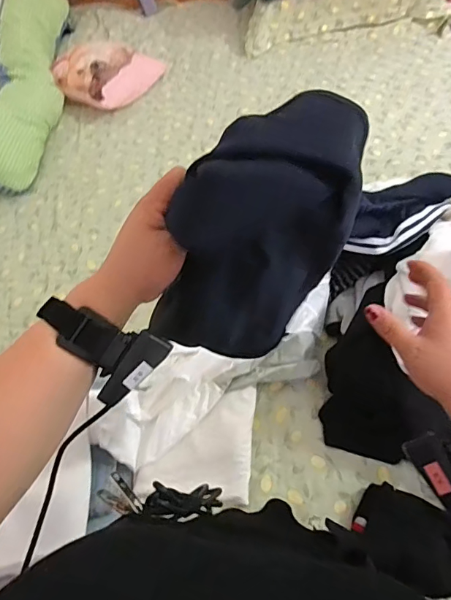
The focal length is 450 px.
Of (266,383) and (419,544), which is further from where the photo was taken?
(266,383)

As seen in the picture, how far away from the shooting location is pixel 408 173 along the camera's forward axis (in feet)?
3.540

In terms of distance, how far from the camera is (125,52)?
1353 millimetres

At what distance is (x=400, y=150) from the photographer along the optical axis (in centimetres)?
112.8

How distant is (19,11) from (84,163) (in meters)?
0.541

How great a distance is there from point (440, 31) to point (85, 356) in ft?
5.000

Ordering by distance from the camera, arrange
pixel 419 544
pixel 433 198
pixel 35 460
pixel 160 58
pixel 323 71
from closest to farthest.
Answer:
1. pixel 35 460
2. pixel 419 544
3. pixel 433 198
4. pixel 323 71
5. pixel 160 58

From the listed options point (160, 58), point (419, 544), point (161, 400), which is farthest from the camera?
point (160, 58)

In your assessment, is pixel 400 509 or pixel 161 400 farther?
pixel 161 400

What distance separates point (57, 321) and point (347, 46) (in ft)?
4.558

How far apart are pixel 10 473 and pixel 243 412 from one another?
517 mm

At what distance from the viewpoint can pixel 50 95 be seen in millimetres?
1302

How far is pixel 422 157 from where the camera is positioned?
3.613ft

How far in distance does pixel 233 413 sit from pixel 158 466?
6.07 inches

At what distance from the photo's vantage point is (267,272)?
0.412 meters

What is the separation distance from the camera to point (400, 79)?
1.270m

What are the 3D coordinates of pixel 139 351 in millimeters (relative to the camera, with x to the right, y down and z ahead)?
(-71, 43, 384)

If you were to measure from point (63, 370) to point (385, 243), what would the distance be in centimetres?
67.0

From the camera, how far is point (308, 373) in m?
0.826

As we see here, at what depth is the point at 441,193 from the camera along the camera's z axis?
944 millimetres

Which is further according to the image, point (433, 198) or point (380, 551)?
point (433, 198)

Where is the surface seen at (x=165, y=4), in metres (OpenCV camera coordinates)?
(-0.220, -1.089, 1.617)

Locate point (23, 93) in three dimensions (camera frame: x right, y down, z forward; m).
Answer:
(-0.555, -0.571, 1.242)
